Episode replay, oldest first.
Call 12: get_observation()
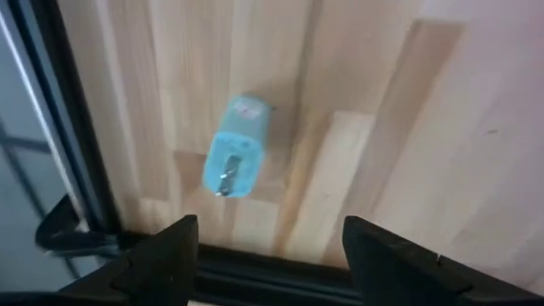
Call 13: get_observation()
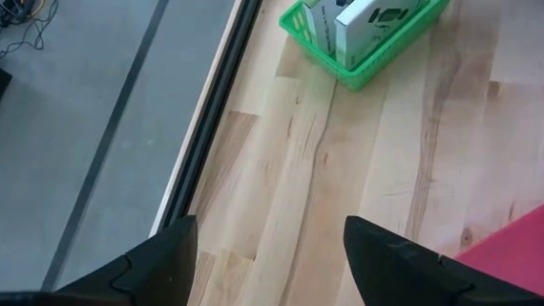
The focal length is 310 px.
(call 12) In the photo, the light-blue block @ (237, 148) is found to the left of the gripper.
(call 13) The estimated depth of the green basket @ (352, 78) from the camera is 11.5 inches.
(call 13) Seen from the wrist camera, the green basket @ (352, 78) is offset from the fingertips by 3.6 inches to the right.
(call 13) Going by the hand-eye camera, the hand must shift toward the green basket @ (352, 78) up.
